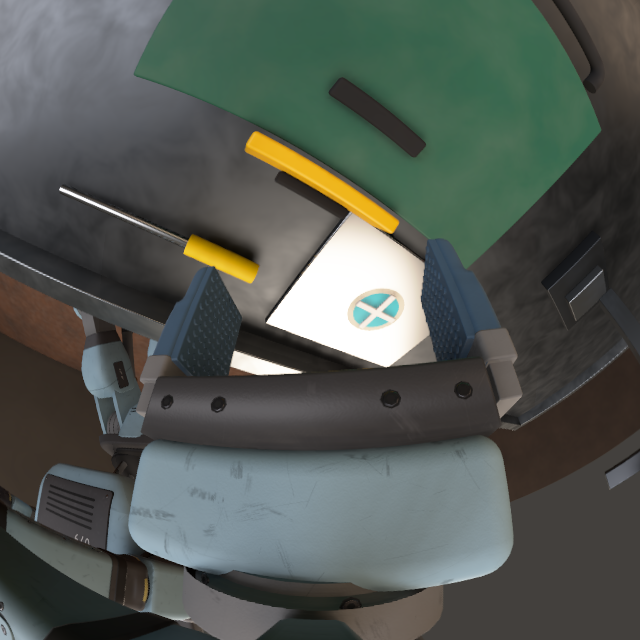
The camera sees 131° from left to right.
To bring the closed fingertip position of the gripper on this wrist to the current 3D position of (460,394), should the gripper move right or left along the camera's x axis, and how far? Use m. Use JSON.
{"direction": "right", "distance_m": 0.031}

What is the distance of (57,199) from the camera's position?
17.3 centimetres

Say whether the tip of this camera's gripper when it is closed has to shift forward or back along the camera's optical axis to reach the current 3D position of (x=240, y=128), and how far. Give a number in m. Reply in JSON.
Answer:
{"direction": "forward", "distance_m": 0.042}

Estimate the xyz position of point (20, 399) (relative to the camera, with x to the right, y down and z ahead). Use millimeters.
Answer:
(-2361, 627, 1233)

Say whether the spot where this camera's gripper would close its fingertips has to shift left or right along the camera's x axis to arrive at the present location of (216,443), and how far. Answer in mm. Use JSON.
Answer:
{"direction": "left", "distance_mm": 26}

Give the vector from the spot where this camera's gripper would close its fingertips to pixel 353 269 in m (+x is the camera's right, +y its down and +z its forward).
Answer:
(0.032, -0.032, 0.142)

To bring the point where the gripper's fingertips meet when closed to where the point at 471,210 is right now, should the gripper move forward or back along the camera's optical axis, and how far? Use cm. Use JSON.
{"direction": "forward", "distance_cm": 3.1}

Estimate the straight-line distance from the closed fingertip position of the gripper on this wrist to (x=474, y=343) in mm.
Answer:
75

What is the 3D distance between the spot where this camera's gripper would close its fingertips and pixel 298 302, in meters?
0.17

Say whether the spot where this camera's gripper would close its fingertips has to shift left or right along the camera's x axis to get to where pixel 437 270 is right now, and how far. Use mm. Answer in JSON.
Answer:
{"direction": "right", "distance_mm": 44}

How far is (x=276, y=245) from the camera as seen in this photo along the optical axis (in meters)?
0.25

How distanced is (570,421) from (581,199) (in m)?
2.41

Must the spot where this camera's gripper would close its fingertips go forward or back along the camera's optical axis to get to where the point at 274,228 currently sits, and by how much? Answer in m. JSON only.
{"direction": "forward", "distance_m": 0.110}

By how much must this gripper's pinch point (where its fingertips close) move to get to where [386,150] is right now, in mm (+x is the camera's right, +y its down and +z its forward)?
(36, -76, 3)

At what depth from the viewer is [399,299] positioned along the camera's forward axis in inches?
12.03

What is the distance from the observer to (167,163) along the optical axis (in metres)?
0.18

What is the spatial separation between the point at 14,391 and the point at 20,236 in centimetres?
241.9

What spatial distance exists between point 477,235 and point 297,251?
16.0 cm

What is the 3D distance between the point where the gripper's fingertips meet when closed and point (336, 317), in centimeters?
19.0

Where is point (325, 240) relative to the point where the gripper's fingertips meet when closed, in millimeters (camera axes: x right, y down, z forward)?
(4, -55, 119)
